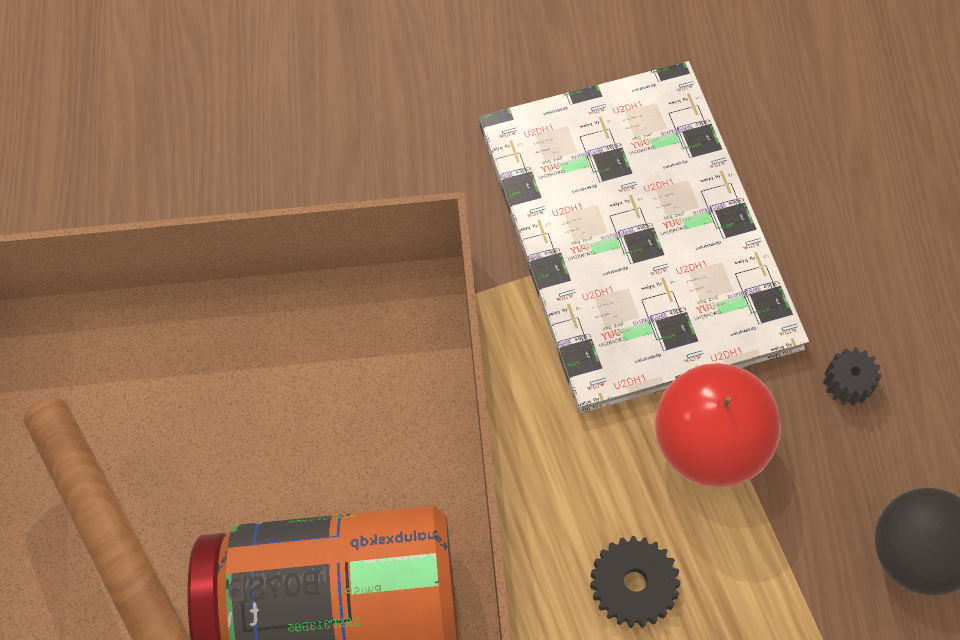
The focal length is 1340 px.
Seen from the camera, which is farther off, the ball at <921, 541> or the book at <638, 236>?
the book
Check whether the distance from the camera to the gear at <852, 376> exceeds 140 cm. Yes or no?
no
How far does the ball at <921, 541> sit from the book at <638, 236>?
24.3 cm
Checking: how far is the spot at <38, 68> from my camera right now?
88.6 cm
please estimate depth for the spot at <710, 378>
72.3 cm
